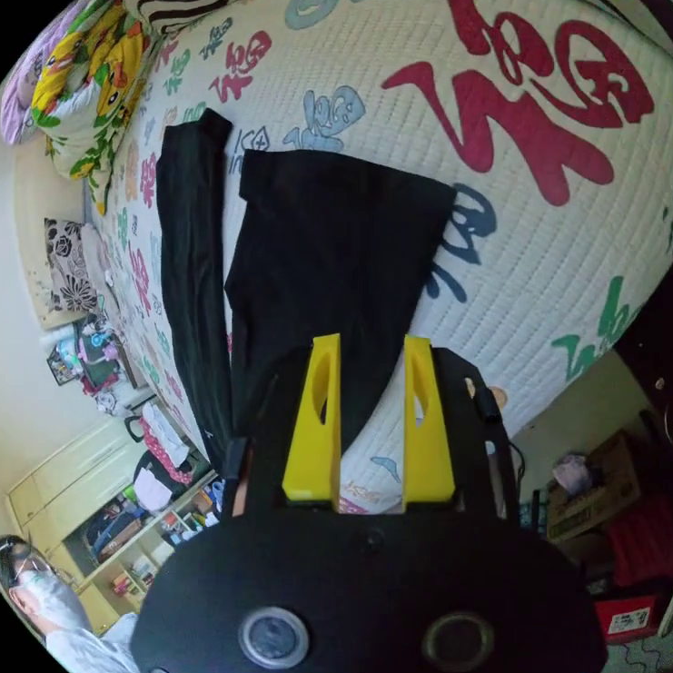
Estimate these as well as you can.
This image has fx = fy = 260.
Quick one: depth of the point at column 176, row 475, in inches?
Approximately 58.0 inches.

Find the depth of the point at column 401, row 327. Measure in inches.
I'd estimate 8.0 inches.

What's the camera depth reading for the point at column 222, row 213, in inches?
Approximately 11.3 inches.

The point at column 352, row 258 is how far from the camera, in inches?
The point at column 352, row 258 sits about 7.9 inches away.

Tell which is farther away: the point at column 371, row 471 or the point at column 360, row 233.
The more distant is the point at column 371, row 471.

